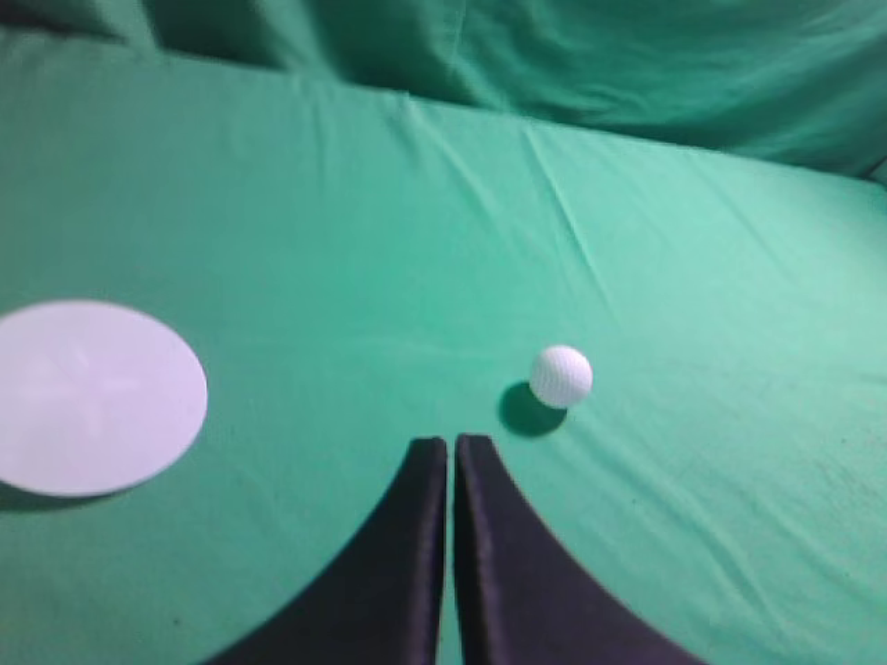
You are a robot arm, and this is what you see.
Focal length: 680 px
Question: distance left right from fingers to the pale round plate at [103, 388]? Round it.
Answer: Looks like 18 cm to the left.

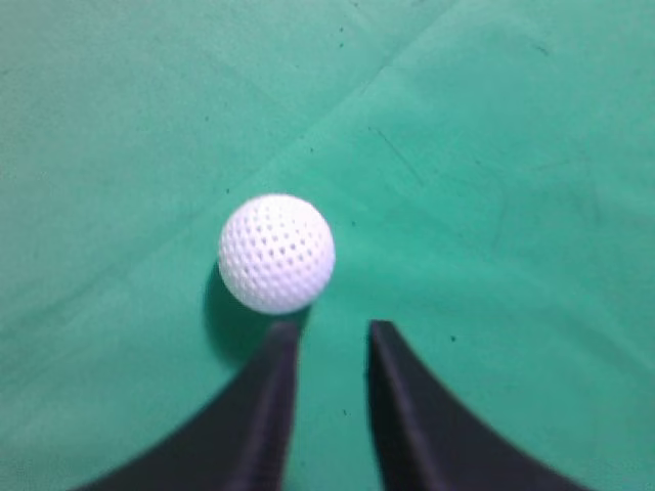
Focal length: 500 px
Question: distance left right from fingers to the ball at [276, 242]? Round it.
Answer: Looks like 2 cm to the left.

